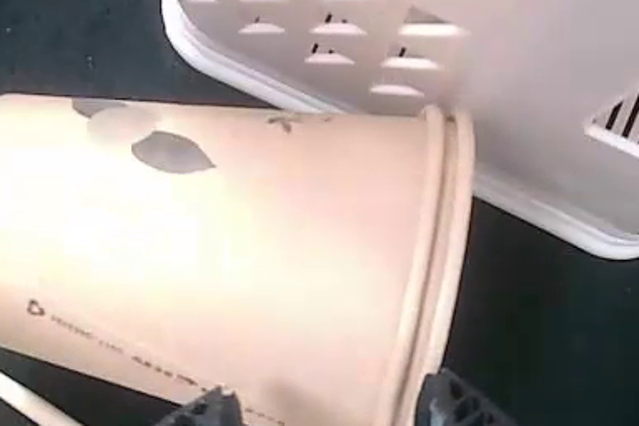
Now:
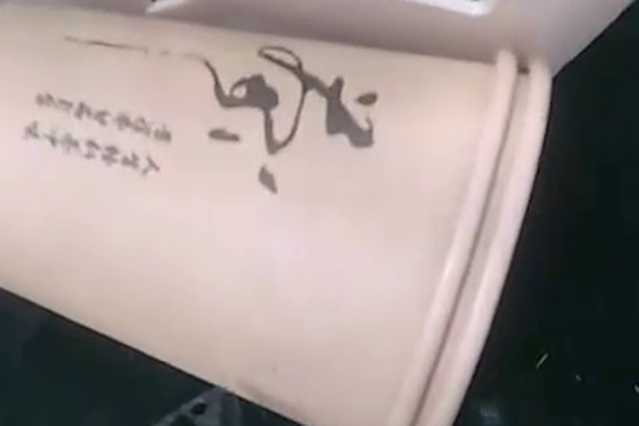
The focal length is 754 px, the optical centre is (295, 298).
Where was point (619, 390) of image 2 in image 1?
out of view
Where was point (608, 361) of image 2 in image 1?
out of view
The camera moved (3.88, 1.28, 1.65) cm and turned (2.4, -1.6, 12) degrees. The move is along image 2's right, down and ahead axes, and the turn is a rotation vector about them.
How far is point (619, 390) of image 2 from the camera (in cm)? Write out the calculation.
Same point in image 1: out of view, so can't triangulate
Depth by eye ≈ 17.0 cm
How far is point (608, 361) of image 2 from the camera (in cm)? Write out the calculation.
Same point in image 1: out of view, so can't triangulate
Depth by eye ≈ 17.0 cm
